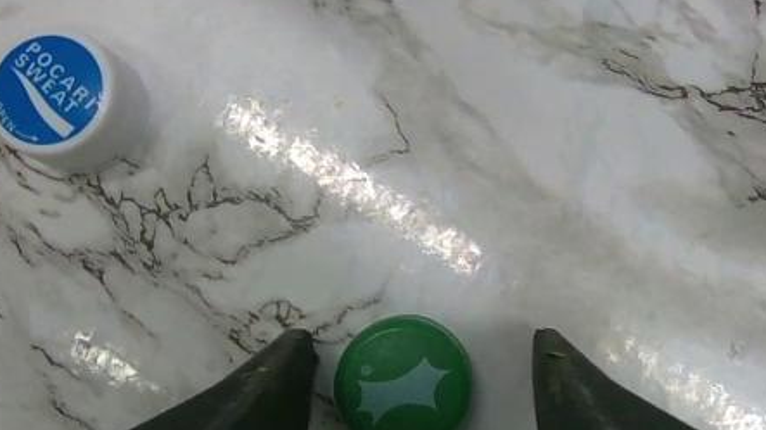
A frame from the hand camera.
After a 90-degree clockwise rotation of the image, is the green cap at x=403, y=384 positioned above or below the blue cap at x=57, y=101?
below
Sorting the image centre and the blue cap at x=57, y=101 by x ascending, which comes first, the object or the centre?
the object
